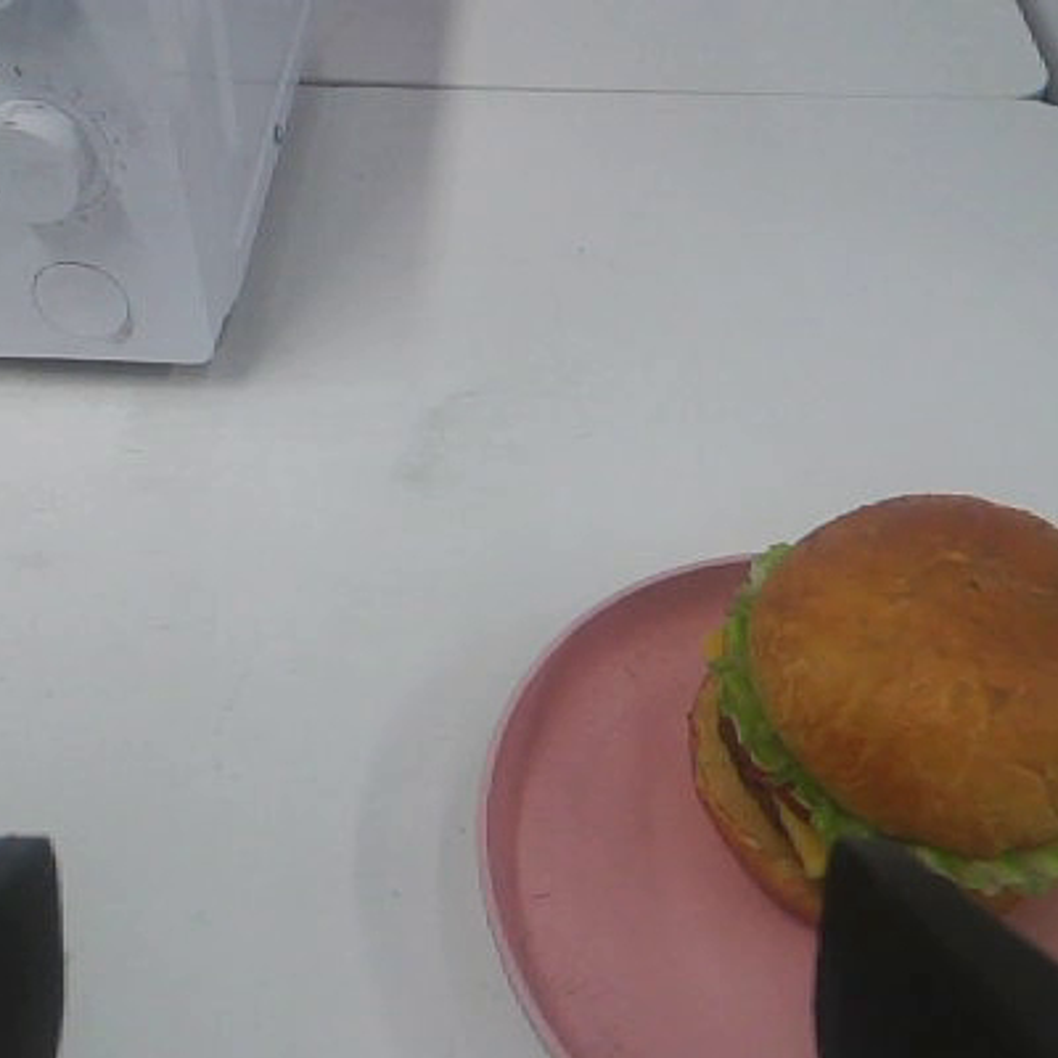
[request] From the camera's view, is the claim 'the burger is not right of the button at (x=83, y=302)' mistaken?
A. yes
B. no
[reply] A
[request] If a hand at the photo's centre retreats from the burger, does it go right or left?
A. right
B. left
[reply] B
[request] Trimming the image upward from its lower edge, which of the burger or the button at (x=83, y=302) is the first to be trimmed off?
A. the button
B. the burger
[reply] B
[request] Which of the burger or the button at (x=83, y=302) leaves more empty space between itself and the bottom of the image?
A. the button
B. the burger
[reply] A
